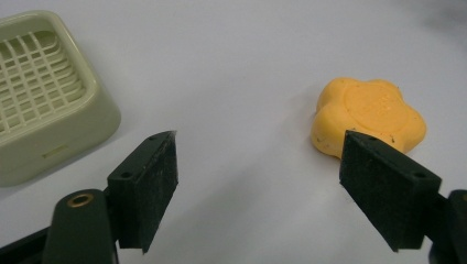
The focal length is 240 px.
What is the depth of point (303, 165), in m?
0.157
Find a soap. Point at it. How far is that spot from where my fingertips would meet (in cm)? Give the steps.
Where the fingertips would meet: at (253, 147), depth ≈ 11.4 cm
Soap: at (368, 116), depth ≈ 13.7 cm
Forward = object depth - fingertip depth = 13.7 - 11.4 = 2.3 cm
Right of the fingertips ≈ 6.8 cm
Down from the fingertips ≈ -1.7 cm
Straight-line distance = sqrt(forward^2 + right^2 + down^2) = sqrt(2.3^2 + 6.8^2 + (-1.7)^2) = 7.4 cm
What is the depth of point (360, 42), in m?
0.230
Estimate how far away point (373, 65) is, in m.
0.213
